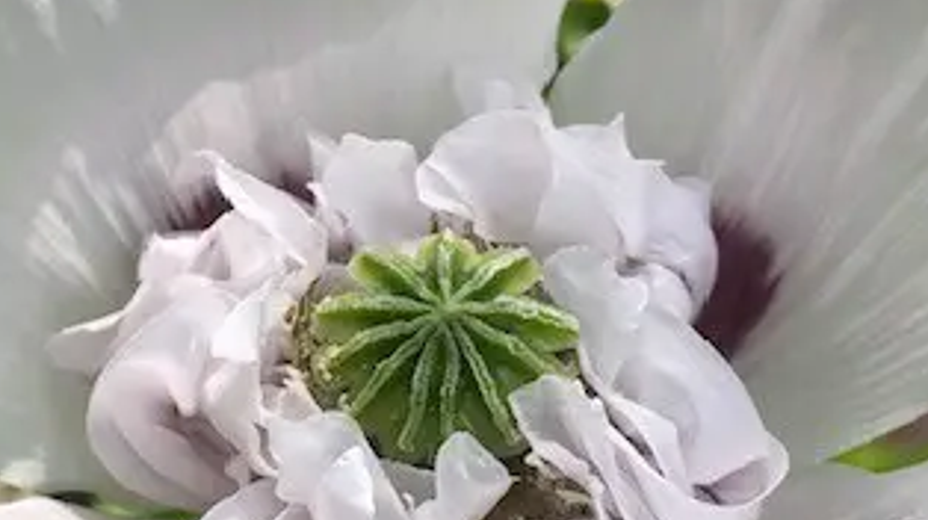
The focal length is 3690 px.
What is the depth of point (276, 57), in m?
0.272
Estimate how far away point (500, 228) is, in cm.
26.2
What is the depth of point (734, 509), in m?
0.247
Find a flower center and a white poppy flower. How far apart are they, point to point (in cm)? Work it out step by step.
Flower center: pixel (435, 344), depth ≈ 25.1 cm
White poppy flower: pixel (415, 465), depth ≈ 25.5 cm
Offset in the image plane ≈ 0.8 cm
Depth offset = 25.5 − 25.1 = 0.4 cm
Distance = √(offset in the image plane² + depth offset²) = √(0.8² + 0.4²) = 0.9 cm
